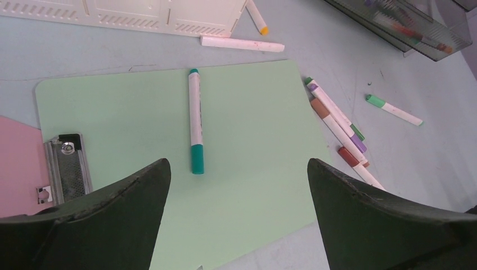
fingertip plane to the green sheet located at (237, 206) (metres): 0.026
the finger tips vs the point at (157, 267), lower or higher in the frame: higher
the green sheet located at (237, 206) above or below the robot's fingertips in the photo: below
